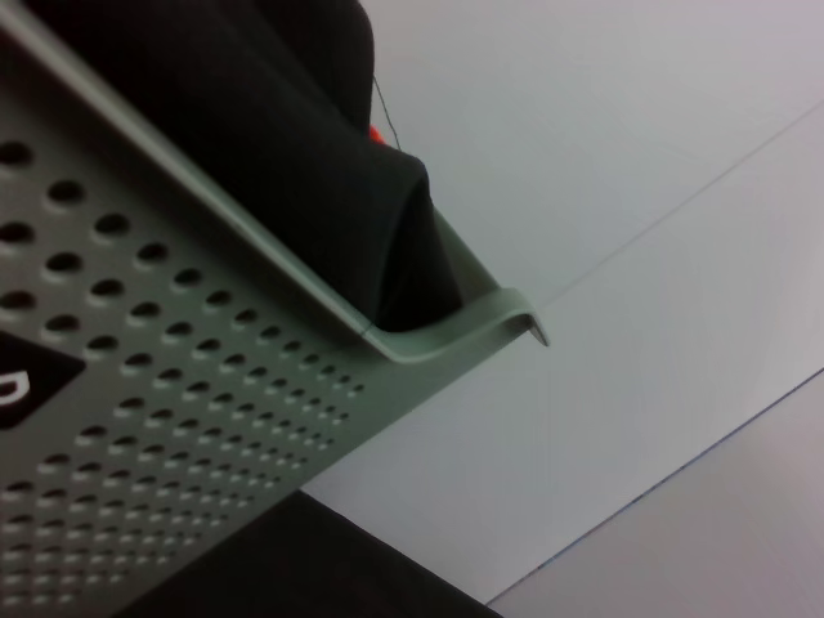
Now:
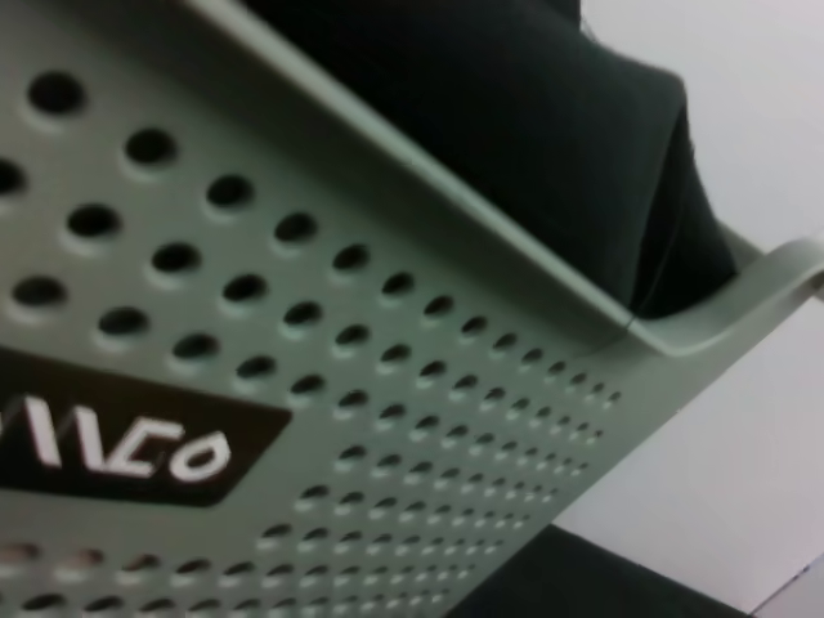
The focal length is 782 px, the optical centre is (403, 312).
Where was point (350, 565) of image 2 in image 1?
[115, 499]
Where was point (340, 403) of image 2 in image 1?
[127, 362]
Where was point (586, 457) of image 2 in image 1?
[332, 435]
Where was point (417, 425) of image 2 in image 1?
[189, 388]
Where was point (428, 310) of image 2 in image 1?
[209, 300]
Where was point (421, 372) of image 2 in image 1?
[198, 346]
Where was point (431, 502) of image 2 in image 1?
[194, 454]
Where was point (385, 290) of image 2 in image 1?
[177, 280]
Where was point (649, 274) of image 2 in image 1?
[388, 298]
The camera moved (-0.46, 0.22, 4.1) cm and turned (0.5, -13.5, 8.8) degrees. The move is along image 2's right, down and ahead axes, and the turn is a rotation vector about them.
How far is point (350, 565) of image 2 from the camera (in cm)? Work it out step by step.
In image 1: (115, 499)
Lens distortion: small
With the camera's turn undone = (115, 499) rotated by (-0.5, 13.5, -8.8) degrees = (340, 523)
Shift in y = 523 - 565 = -42 px
Pixels from centre = 523 - 312 = 211 px
Depth = (focal length × move down - pixels from centre × move ahead) / shift = (782 × 0.22 - 211 × 4.1) / (-42) = (172.04 - 865.1) / (-42) = -693.06 / (-42) = 16.5 cm
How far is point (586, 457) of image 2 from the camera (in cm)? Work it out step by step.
In image 1: (332, 435)
Lens distortion: small
With the camera's turn undone = (332, 435) rotated by (-0.5, 13.5, -8.8) degrees = (537, 438)
Shift in x = 537 - 586 = -49 px
Pixels from centre = 537 - 403 = 134 px
Depth = (focal length × move right - pixels from centre × move ahead) / shift = (782 × (-0.46) - 134 × 4.1) / (-49) = (-359.72 - 549.4) / (-49) = -909.12 / (-49) = 18.6 cm
